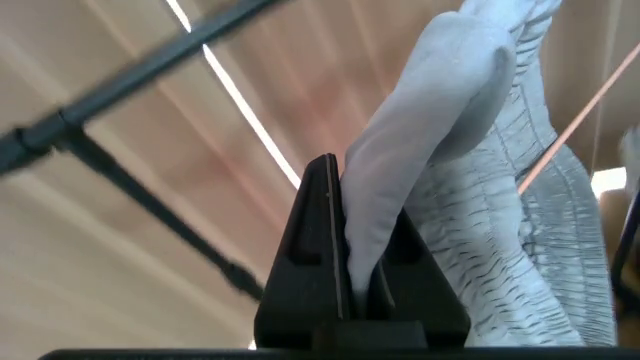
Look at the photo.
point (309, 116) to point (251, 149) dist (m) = 0.137
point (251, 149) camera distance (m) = 0.667
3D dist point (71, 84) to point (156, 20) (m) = 0.174
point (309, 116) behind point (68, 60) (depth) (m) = 0.165
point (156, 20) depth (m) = 0.492
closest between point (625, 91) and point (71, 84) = point (71, 84)
